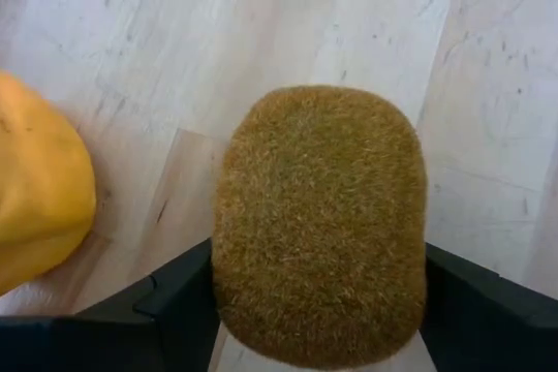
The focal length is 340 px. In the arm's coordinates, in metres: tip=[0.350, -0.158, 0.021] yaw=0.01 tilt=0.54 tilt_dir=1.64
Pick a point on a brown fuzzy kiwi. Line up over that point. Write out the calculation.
Brown fuzzy kiwi: pixel (317, 222)
Spot straight below the gripper: (315, 247)
Offset right in the picture ≈ -0.001 m
Offset up in the picture ≈ 0.005 m
Picture right, in the arm's axes = (cos(yaw), sin(yaw)) = (cos(0.01), sin(0.01)) = (1.000, 0.010)
Picture up, in the arm's axes = (-sin(yaw), cos(yaw)) = (-0.010, 1.000)
Move = offset right × picture right + offset up × picture up = -0.001 × (1.000, 0.010) + 0.005 × (-0.010, 1.000) = (-0.001, 0.005) m
New position = tip + move = (0.350, -0.158) + (-0.001, 0.005) = (0.349, -0.153) m
Distance to move = √((-0.001)² + 0.005²) = 0.005 m
Lined up to begin with (within 0.02 m)? 0.005 < 0.02, so yes
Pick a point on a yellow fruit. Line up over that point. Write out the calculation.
Yellow fruit: pixel (7, 191)
Spot straight below the gripper: (315, 247)
Offset right in the picture ≈ -0.079 m
Offset up in the picture ≈ 0.013 m
Picture right, in the arm's axes = (cos(yaw), sin(yaw)) = (cos(0.01), sin(0.01)) = (1.000, 0.010)
Picture up, in the arm's axes = (-sin(yaw), cos(yaw)) = (-0.010, 1.000)
Move = offset right × picture right + offset up × picture up = -0.079 × (1.000, 0.010) + 0.013 × (-0.010, 1.000) = (-0.079, 0.012) m
New position = tip + move = (0.350, -0.158) + (-0.079, 0.012) = (0.271, -0.146) m
Distance to move = √((-0.079)² + 0.012²) = 0.080 m
Lined up to begin with (within 0.02 m)? 0.080 ≥ 0.02, so no
